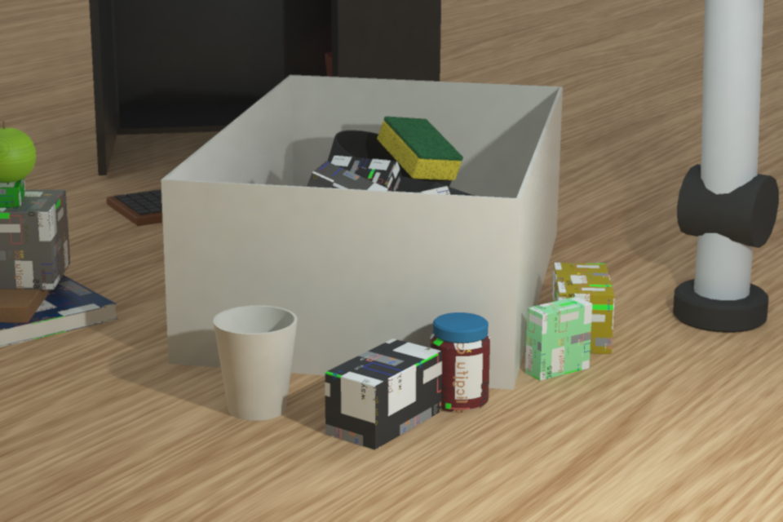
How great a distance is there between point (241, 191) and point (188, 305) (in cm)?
15.3

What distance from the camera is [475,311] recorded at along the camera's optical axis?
5.674 feet

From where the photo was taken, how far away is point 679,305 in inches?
76.91

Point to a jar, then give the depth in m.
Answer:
[462,360], 1.664 m

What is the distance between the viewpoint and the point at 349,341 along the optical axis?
1.768 meters

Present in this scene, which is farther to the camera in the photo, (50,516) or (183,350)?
(183,350)

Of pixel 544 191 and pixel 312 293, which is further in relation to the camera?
pixel 544 191

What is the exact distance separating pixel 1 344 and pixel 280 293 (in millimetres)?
359

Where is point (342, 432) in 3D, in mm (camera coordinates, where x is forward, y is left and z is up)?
(1617, 51, -177)

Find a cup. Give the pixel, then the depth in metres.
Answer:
(256, 359), 1.634 metres

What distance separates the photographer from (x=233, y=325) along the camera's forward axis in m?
1.696

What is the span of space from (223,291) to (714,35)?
64.0 cm

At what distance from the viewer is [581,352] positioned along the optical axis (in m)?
1.798

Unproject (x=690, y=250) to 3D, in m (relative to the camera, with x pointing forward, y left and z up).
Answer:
(2.239, -0.426, 0.015)

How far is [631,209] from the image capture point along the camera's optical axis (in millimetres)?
2440

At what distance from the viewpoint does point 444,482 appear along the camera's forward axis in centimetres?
152.8

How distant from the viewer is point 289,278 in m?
1.758

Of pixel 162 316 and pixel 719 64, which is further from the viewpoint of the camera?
pixel 162 316

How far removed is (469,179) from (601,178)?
0.389 meters
